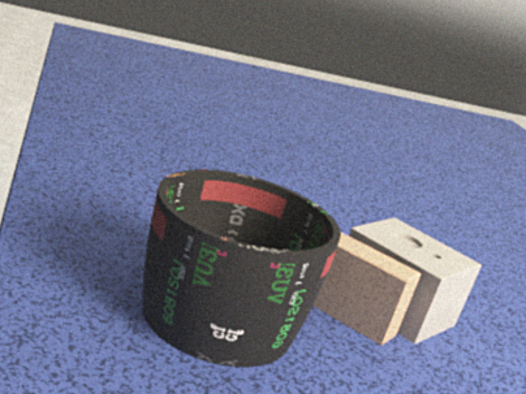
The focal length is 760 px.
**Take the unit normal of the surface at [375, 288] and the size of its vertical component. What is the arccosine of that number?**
90°.

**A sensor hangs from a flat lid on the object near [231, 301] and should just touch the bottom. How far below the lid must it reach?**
78mm.

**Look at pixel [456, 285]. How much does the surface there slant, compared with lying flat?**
90°.

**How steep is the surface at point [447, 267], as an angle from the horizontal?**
0°.

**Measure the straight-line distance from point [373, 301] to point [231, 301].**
132mm.

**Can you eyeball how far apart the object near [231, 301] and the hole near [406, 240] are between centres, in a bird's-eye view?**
152mm.

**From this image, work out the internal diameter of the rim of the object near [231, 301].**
104mm.

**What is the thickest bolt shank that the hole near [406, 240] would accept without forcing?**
23mm.

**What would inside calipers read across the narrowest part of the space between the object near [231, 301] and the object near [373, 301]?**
26mm.

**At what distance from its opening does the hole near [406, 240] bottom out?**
4mm.

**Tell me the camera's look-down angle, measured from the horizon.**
21°.

